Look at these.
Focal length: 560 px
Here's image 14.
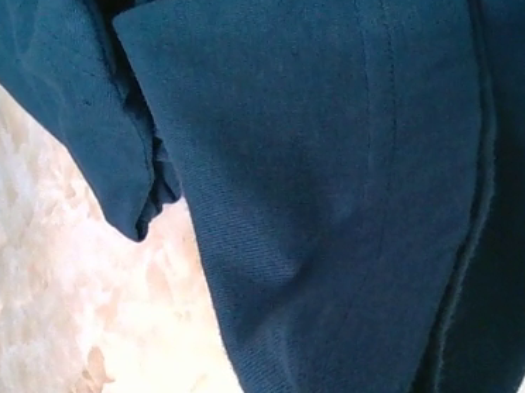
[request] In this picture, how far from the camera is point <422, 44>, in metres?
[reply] 0.124 metres.
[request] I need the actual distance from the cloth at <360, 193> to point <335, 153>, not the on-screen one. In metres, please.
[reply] 0.014 metres.
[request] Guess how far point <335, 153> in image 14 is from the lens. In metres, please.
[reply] 0.134 metres.
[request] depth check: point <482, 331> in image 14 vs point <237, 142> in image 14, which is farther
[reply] Point <237, 142> in image 14.
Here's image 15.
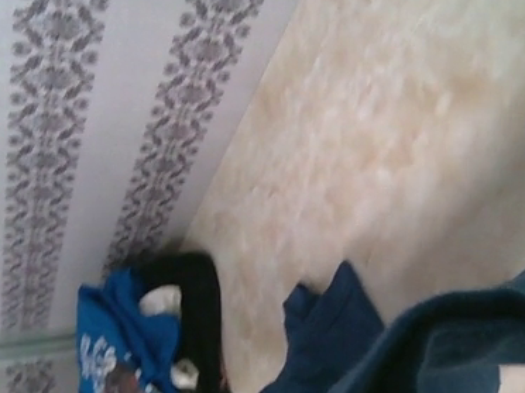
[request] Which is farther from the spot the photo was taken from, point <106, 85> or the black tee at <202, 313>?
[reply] The black tee at <202, 313>.
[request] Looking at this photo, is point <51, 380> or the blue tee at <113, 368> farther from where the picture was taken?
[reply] Point <51, 380>.
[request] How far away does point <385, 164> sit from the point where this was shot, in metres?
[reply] 0.434 metres.
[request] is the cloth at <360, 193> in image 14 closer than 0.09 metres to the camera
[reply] No.
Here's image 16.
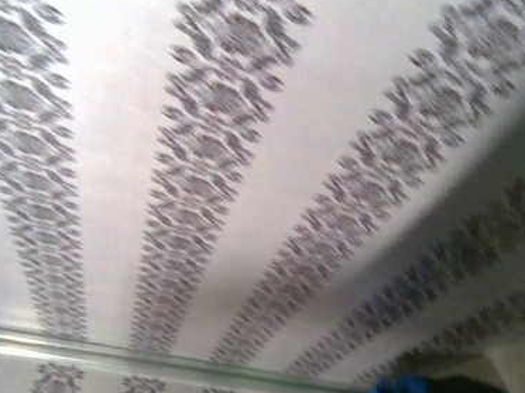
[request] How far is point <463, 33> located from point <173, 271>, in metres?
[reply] 0.446 metres.
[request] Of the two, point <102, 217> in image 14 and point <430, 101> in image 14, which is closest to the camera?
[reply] Point <430, 101> in image 14.
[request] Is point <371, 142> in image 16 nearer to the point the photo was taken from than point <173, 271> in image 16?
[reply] Yes.
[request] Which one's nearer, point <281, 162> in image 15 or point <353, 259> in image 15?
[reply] Point <353, 259> in image 15.
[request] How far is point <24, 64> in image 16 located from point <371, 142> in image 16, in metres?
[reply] 0.239 metres.
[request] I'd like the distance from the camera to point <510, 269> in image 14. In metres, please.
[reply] 0.117 metres.
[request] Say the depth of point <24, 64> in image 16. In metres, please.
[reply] 0.393 metres.
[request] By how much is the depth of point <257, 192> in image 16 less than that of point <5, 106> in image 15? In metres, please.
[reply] 0.085 metres.
